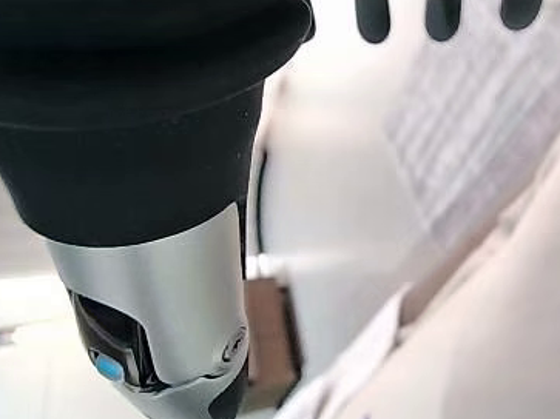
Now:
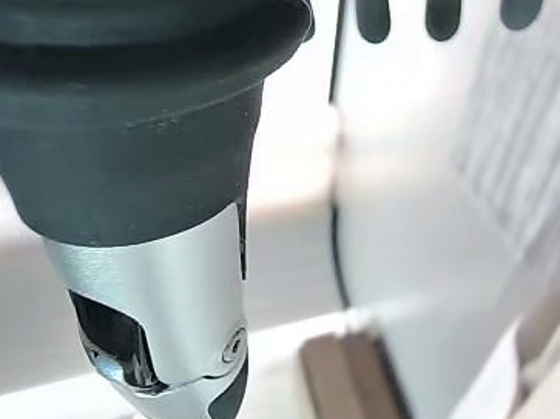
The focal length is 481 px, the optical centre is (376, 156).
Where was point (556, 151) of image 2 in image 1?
[477, 135]
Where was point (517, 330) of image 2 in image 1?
[404, 294]
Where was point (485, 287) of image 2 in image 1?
[391, 252]
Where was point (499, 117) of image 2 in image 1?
[434, 92]
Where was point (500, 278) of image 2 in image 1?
[406, 245]
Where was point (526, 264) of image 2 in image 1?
[431, 236]
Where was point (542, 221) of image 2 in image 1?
[452, 198]
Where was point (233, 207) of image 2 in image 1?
on the gripper
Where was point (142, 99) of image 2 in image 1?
on the gripper
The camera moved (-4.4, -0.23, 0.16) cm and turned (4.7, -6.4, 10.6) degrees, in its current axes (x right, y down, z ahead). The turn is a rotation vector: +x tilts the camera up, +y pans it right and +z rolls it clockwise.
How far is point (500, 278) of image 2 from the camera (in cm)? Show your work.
Same point in image 1: (406, 245)
Lens distortion: small
Without the rotation = (406, 245) rotated by (-4.7, 6.4, -10.6) degrees = (482, 276)
Disparity in x = 482 - 500 = -18 px
Pixels from centre = 482 - 376 = 106 px
Depth = (focal length * move right - pixels from centre * move ahead) / disparity = (481 * (-4.4) - 106 * 0.16) / (-18) = (-2116.4 - 16.96) / (-18) = -2133.36 / (-18) = 118.5 cm
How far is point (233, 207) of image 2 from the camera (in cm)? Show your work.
Same point in image 1: it moves with the camera, so can't triangulate
Estimated depth ≈ 7.5 cm
